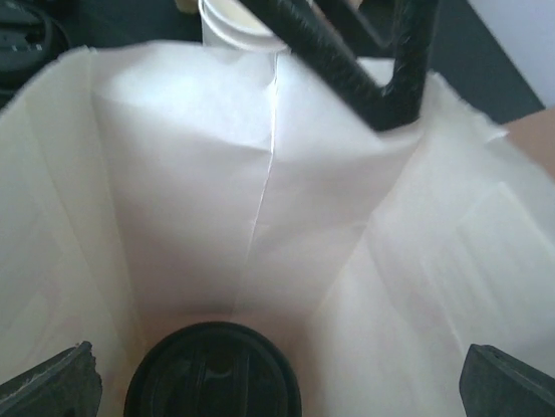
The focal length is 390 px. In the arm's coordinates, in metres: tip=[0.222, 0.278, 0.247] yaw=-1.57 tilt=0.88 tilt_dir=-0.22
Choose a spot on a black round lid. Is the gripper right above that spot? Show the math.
Black round lid: at (4, 42)
Spot straight below the gripper: (203, 386)
Gap right in the image ≈ -0.170 m
Gap up in the image ≈ 0.233 m
Image right, in the arm's axes = (cos(yaw), sin(yaw)) = (cos(-1.57), sin(-1.57)) = (0.001, -1.000)
Image up, in the arm's axes = (-sin(yaw), cos(yaw)) = (1.000, 0.001)
Move = gap right × image right + gap up × image up = -0.170 × (0.001, -1.000) + 0.233 × (1.000, 0.001) = (0.233, 0.170) m
Goal = tip + move = (0.222, 0.278) + (0.233, 0.170) = (0.455, 0.448) m
Distance to move = √(0.233² + 0.170²) = 0.288 m
Lined up (within 0.02 m)? 0.288 ≥ 0.02, so no
